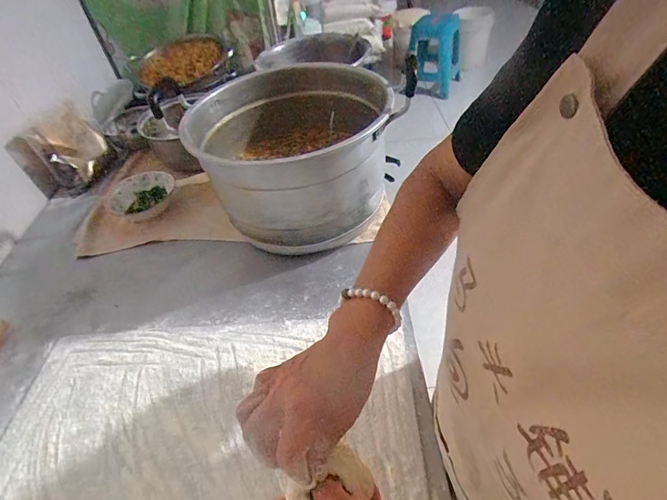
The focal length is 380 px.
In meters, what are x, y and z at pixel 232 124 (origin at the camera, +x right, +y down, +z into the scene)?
(-0.200, -0.248, 0.759)

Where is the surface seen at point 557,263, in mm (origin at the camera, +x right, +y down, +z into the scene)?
(110, 7, 189)

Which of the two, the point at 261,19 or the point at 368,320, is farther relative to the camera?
the point at 261,19

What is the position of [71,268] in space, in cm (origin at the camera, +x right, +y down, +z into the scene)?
(-50.6, 3.6, 74.2)

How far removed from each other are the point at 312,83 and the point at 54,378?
66.4 centimetres

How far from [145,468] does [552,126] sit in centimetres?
55.4

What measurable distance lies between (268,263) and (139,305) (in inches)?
9.17

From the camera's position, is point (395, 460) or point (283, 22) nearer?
point (395, 460)

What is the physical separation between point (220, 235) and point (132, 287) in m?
0.194

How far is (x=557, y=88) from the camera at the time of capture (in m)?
0.209

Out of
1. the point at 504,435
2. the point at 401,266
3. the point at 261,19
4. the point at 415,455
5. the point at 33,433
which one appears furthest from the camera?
the point at 261,19

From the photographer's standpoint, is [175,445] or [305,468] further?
[175,445]

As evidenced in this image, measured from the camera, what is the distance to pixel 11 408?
55.4cm

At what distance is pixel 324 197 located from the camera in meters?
0.601

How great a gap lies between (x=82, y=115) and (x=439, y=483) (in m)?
1.060

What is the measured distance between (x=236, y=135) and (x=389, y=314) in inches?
23.18

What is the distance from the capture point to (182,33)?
1177 millimetres

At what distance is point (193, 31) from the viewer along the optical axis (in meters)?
1.209

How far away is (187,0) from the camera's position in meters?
1.022

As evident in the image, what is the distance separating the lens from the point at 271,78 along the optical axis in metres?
0.747

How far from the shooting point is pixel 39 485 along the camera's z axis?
47.2cm

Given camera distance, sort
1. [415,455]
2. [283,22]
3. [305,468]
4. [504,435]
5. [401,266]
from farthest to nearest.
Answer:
[283,22]
[415,455]
[401,266]
[305,468]
[504,435]

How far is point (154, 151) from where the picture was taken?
3.015 feet
